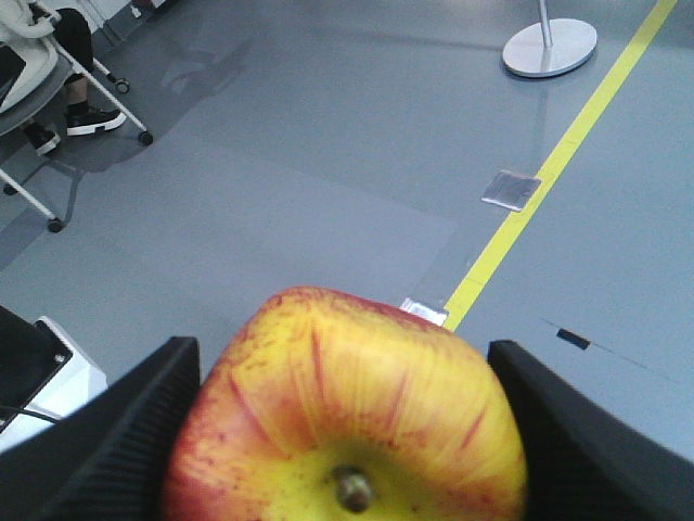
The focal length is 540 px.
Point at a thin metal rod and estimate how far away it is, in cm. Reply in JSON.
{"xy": [543, 22], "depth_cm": 168.8}
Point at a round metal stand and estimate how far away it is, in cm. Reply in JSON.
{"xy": [550, 48], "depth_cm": 173.6}
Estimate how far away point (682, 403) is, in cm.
100.8
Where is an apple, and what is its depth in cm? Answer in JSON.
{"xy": [343, 407], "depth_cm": 9.0}
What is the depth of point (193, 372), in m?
0.114
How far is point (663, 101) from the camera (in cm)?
147.7
